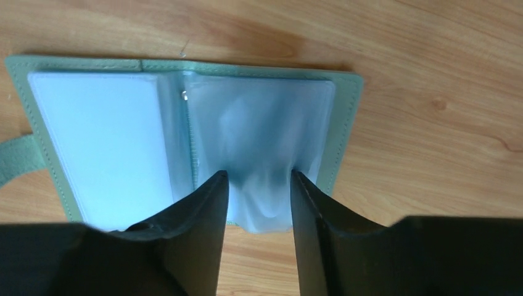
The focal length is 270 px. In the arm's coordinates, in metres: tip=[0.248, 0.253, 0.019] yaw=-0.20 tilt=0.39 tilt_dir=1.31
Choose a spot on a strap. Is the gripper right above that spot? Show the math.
Strap: pixel (20, 156)
Where the gripper would land: (248, 178)
Error right in the picture ≈ -0.119 m
Error up in the picture ≈ 0.018 m
Picture right, in the arm's axes = (cos(yaw), sin(yaw)) = (cos(-0.20), sin(-0.20)) = (0.980, -0.199)
Picture up, in the arm's axes = (-sin(yaw), cos(yaw)) = (0.199, 0.980)
Move = error right * picture right + error up * picture up = -0.119 * (0.980, -0.199) + 0.018 * (0.199, 0.980) = (-0.113, 0.041) m
New position = tip + move = (0.248, 0.253) + (-0.113, 0.041) = (0.135, 0.294) m
Length of the move = sqrt((-0.113)^2 + 0.041^2) = 0.120 m
Lined up (within 0.02 m)? 0.120 >= 0.02, so no
